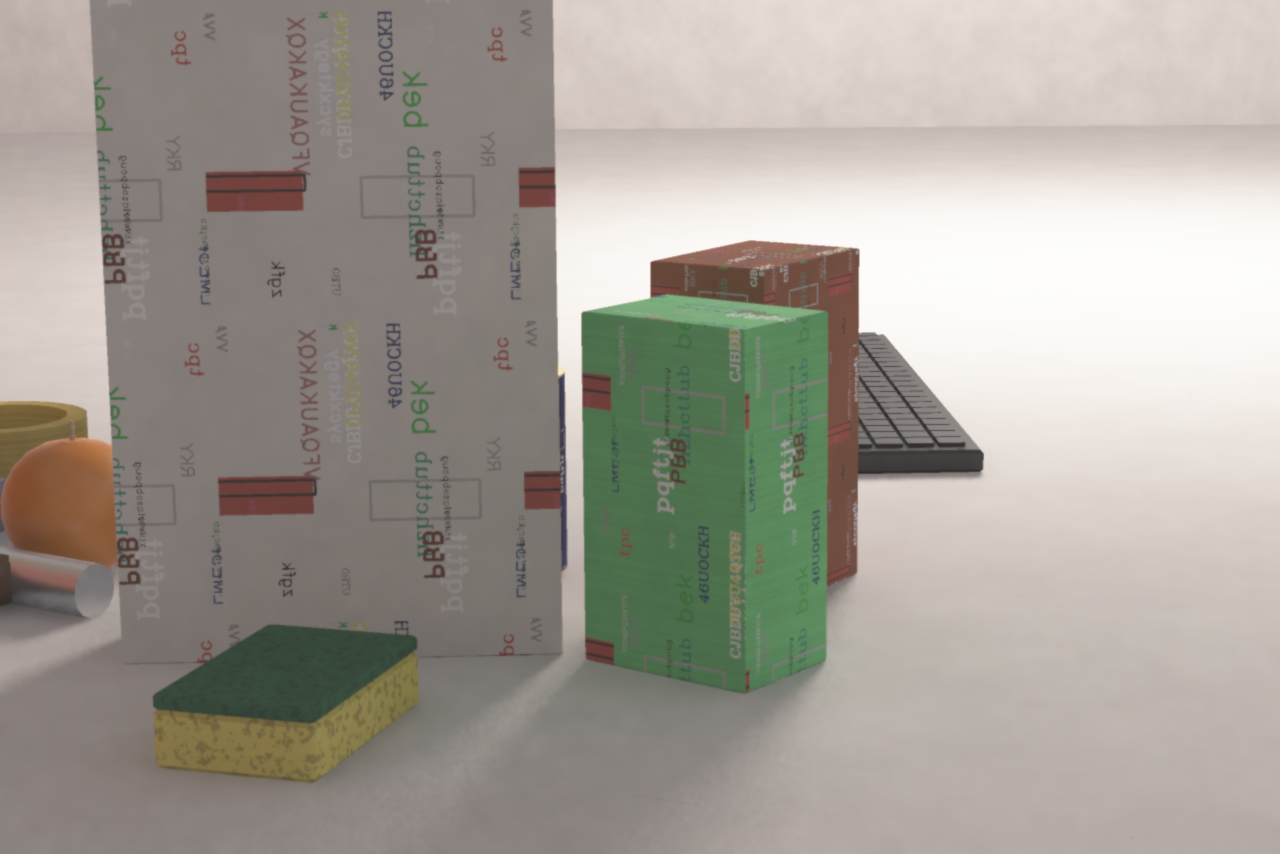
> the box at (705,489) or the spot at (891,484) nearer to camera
box at (705,489)
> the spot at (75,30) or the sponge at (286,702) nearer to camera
sponge at (286,702)
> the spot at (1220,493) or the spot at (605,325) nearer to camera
spot at (605,325)
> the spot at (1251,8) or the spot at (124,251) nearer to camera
spot at (124,251)
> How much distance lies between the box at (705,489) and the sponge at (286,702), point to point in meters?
0.21
